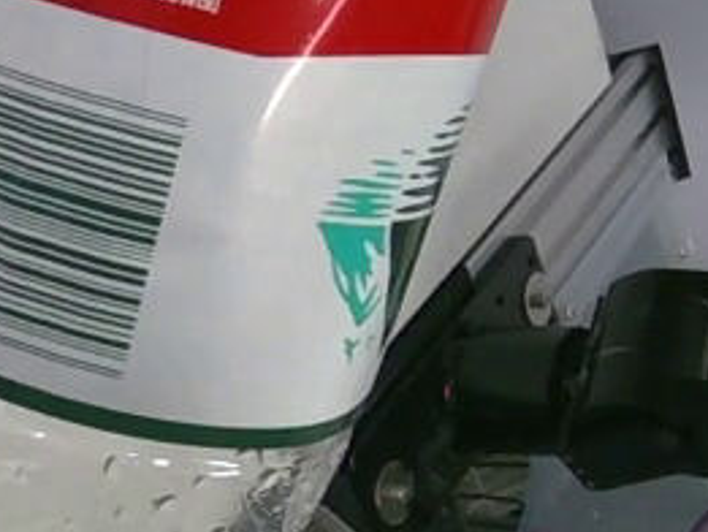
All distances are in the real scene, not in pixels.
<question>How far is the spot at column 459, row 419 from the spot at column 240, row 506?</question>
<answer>47.8 centimetres.</answer>
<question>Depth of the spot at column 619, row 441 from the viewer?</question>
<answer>52.4 centimetres.</answer>
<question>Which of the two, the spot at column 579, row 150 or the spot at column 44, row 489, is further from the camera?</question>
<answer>The spot at column 579, row 150.</answer>
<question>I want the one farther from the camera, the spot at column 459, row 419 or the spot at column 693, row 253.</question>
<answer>The spot at column 693, row 253.</answer>
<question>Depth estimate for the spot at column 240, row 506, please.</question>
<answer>12.1 centimetres.</answer>
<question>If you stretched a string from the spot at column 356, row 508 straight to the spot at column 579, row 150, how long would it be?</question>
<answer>28.9 centimetres.</answer>
